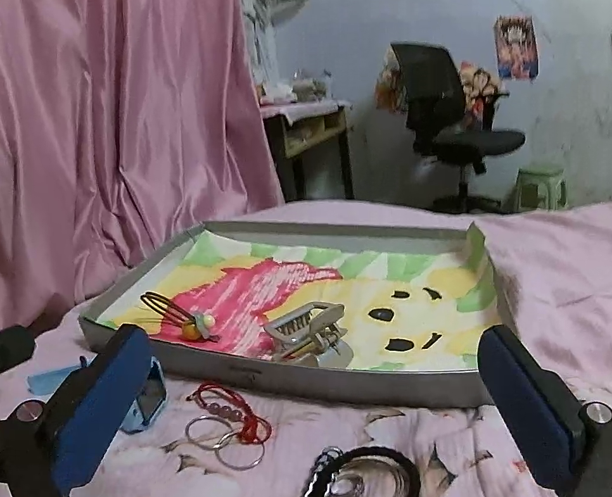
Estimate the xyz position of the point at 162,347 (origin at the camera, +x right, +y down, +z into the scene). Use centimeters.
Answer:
(-10.5, 7.5, 26.7)

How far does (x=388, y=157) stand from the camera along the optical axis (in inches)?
86.00

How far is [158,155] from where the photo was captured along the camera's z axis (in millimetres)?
967

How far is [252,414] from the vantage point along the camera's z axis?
235 mm

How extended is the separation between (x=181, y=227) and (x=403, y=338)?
68.0cm

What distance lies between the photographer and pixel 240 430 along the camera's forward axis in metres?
0.22

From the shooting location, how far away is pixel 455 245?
1.423 ft

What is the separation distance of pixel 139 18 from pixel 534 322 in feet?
3.68

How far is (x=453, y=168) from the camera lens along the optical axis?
2.10m

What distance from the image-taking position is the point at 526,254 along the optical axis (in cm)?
42.2

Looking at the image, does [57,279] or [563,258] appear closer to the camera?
[563,258]

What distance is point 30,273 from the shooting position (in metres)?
0.44

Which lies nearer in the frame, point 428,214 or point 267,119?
point 428,214

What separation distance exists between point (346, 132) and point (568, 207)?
144.2 cm

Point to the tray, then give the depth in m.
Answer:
(340,382), 0.239 m

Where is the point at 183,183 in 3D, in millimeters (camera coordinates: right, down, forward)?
(-325, -169, 985)

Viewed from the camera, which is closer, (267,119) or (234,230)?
(234,230)

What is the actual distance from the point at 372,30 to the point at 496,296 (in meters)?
2.07
